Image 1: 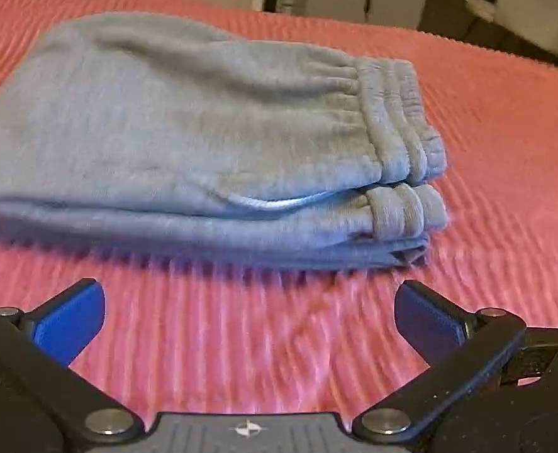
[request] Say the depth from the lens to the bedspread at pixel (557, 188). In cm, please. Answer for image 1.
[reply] Looking through the camera, the bedspread at pixel (557, 188) is about 42.3 cm away.
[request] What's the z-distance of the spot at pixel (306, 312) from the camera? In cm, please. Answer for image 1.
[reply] Relative to the camera, the spot at pixel (306, 312) sits at a depth of 29.5 cm.
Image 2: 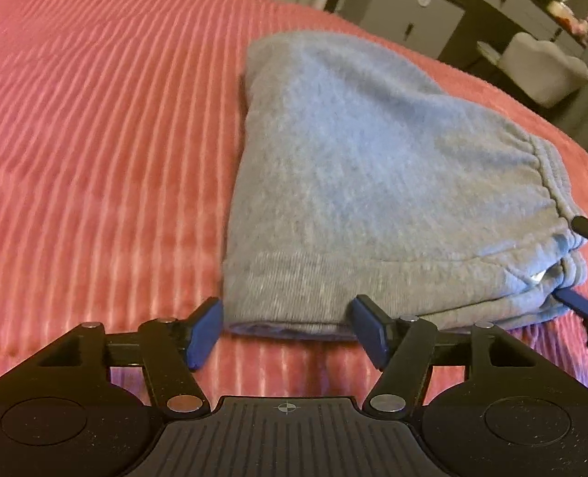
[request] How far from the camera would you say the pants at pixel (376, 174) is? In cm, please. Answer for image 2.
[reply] The camera depth at the pants at pixel (376, 174) is 21.0 cm.
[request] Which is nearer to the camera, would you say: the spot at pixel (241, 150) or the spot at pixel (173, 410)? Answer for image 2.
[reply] Of the spot at pixel (241, 150) and the spot at pixel (173, 410), the lower depth value goes to the spot at pixel (173, 410).
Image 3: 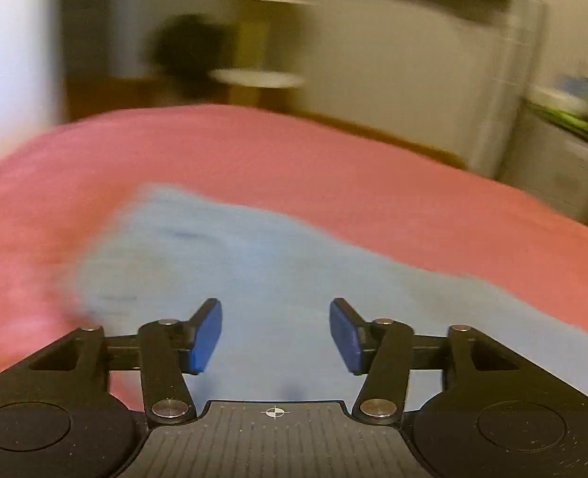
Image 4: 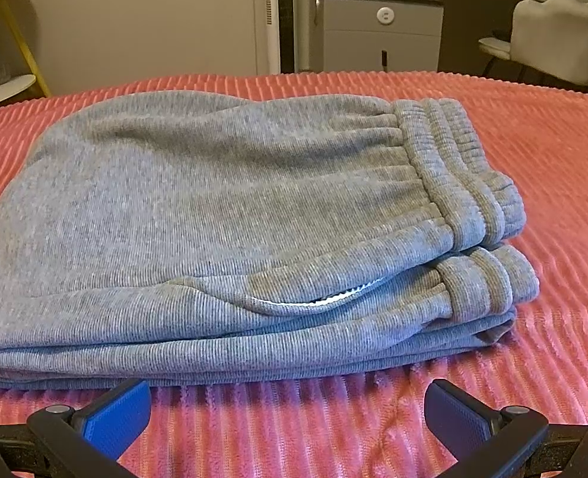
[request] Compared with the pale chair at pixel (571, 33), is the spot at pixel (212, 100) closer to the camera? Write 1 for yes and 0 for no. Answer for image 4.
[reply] 1
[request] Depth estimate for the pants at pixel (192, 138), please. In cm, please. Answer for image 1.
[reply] Relative to the camera, the pants at pixel (192, 138) sit at a depth of 33.1 cm.
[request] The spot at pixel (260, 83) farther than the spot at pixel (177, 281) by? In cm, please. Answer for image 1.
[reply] With the spot at pixel (177, 281) set to zero depth, the spot at pixel (260, 83) sits at 8.0 cm.
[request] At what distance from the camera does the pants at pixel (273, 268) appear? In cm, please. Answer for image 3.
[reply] The z-distance from the camera to the pants at pixel (273, 268) is 31.1 cm.
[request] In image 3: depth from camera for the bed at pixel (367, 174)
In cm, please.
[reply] The bed at pixel (367, 174) sits 47.8 cm from the camera.
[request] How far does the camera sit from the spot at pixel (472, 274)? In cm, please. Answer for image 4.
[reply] The spot at pixel (472, 274) is at a depth of 22.0 cm.
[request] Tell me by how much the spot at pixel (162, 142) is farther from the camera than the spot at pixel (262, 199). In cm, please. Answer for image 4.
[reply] Behind the spot at pixel (262, 199), at a greater camera distance, sits the spot at pixel (162, 142), by 4.7 cm.
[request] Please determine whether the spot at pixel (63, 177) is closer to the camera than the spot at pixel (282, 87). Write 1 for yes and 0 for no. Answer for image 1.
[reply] 1
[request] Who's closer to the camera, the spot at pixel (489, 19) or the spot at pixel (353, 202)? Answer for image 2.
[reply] Comparing the spot at pixel (489, 19) and the spot at pixel (353, 202), the smaller distance from the camera belongs to the spot at pixel (353, 202).
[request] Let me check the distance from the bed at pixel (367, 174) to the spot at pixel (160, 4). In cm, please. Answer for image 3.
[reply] The Euclidean distance from the bed at pixel (367, 174) to the spot at pixel (160, 4) measures 210.2 cm.
